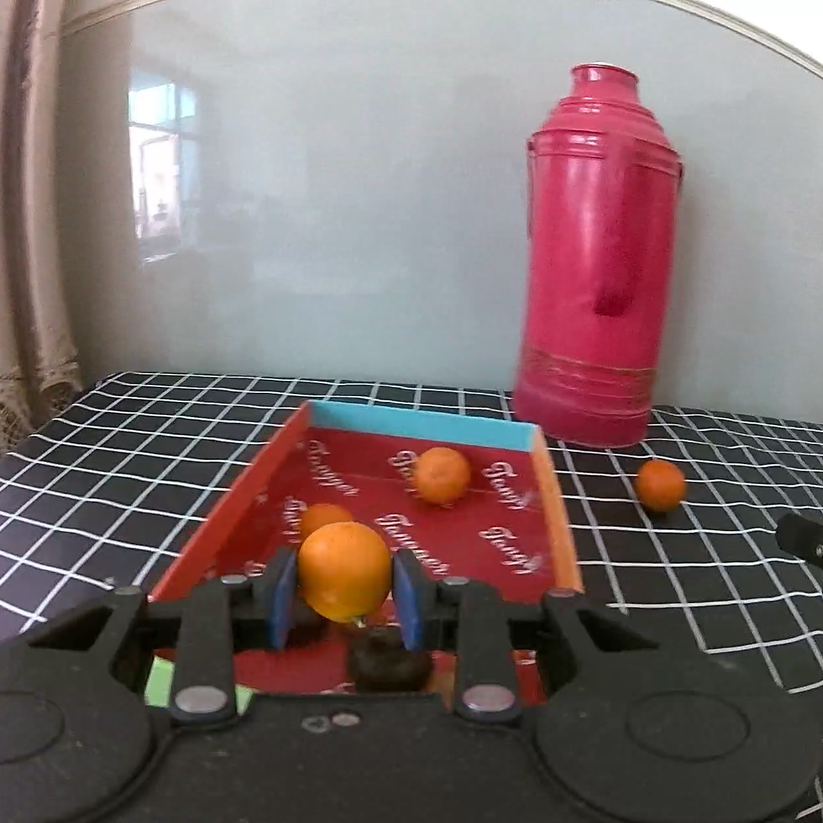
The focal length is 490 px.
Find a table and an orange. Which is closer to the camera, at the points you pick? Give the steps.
Table: pixel (110, 458), depth ≈ 39.0 cm
Orange: pixel (344, 571), depth ≈ 13.0 cm
Compare the depths: 13.0 < 39.0
Answer: orange
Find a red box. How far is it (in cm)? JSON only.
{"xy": [559, 518], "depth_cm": 22.7}
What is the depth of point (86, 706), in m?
0.052
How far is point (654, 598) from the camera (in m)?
0.241
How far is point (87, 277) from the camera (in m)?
0.591
